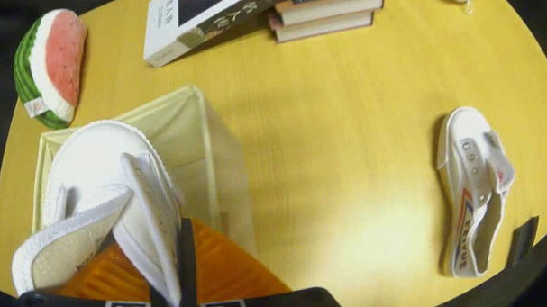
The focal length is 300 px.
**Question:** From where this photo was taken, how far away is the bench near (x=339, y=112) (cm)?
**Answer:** 39.7

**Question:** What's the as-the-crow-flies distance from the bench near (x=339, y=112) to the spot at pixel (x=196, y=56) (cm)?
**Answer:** 26.0

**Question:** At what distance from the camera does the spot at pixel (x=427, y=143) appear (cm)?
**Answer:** 35.9

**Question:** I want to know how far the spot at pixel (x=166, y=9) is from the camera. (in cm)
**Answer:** 43.3

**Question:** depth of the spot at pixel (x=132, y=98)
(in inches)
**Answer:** 17.9

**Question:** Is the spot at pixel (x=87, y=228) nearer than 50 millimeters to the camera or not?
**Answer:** no

